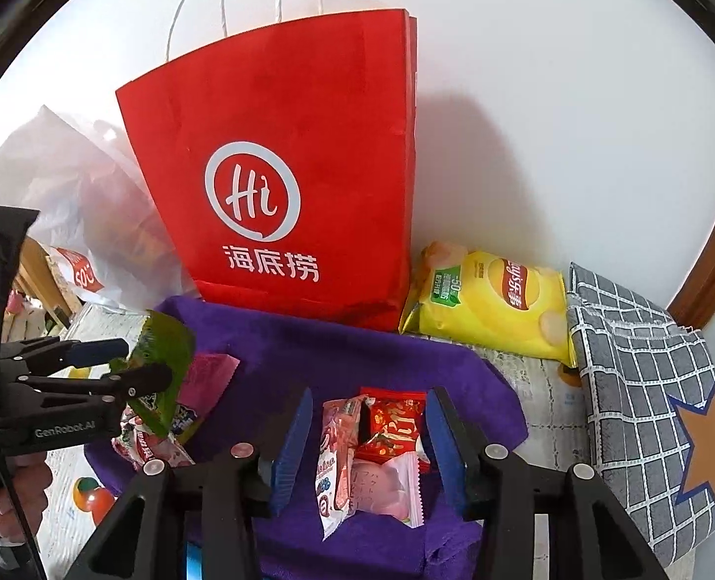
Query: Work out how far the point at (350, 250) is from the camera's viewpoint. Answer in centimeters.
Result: roughly 21.5 cm
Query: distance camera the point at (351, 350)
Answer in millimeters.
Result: roughly 264 mm
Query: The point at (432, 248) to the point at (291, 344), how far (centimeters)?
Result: roughly 17.5 cm
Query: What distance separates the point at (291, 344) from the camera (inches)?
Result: roughly 11.0 in
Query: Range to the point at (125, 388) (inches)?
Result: roughly 5.0 in
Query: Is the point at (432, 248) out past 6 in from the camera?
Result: yep
